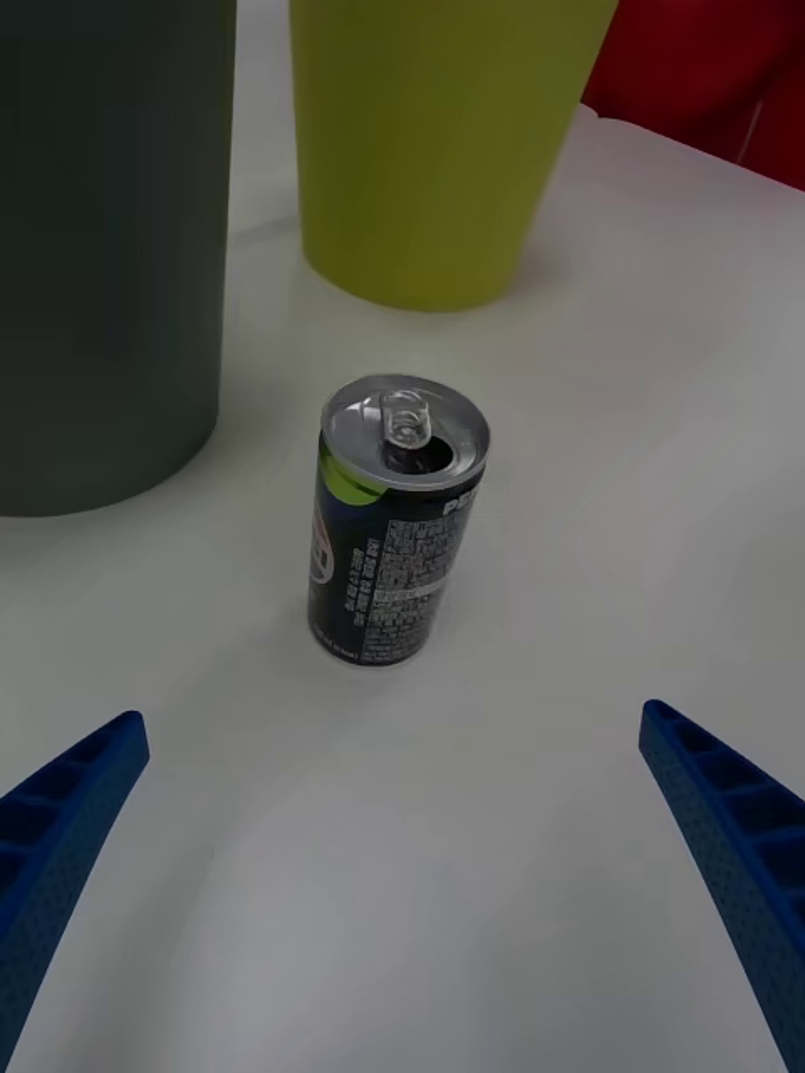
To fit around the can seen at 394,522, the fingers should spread 5.0 centimetres.
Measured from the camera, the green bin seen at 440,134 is 34.9 centimetres away.
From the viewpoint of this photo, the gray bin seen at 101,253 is 21.4 centimetres away.
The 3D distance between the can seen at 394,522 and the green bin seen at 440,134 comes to 26.3 centimetres.
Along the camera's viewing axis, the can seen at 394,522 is 19.5 centimetres out.
